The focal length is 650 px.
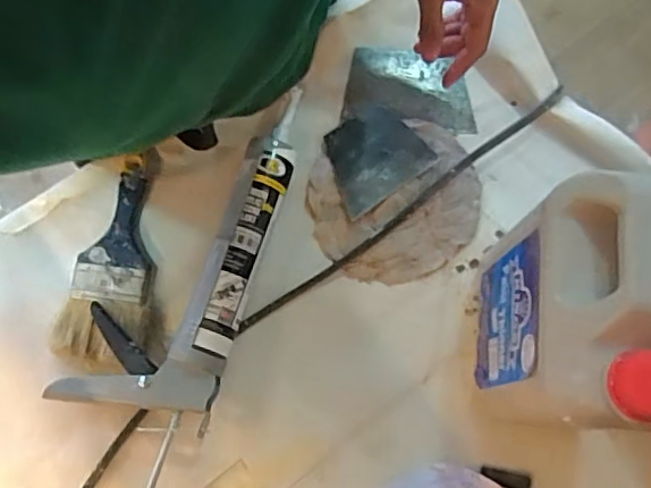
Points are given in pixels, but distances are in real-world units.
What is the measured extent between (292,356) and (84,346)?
0.631 ft

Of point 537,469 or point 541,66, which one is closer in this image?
point 537,469

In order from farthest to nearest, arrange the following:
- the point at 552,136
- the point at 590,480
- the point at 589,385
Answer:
1. the point at 552,136
2. the point at 590,480
3. the point at 589,385

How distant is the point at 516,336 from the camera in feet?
1.65

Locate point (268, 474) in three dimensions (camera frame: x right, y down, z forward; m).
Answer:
(-0.053, 0.212, 0.592)

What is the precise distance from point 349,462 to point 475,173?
31.3 cm

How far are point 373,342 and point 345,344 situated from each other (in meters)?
0.03

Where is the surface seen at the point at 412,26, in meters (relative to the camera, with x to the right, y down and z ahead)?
(0.092, -0.231, 0.687)

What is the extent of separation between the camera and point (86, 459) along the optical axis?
585mm

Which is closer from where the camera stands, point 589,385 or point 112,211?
point 589,385

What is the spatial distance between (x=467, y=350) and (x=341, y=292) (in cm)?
13.5

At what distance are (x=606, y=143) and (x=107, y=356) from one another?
52.2cm

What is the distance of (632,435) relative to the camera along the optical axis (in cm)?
60.5

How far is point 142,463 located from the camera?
1.937ft

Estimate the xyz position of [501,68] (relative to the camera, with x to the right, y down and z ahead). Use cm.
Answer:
(18.3, -18.2, 67.1)

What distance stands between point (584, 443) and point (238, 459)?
12.84 inches

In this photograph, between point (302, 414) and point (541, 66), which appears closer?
point (302, 414)

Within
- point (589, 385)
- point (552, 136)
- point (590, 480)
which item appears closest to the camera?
point (589, 385)

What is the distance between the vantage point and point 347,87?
69.0cm

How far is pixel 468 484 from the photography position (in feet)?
1.93

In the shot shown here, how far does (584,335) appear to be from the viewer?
433 mm

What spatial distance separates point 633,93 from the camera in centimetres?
150.8

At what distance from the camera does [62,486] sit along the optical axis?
576mm
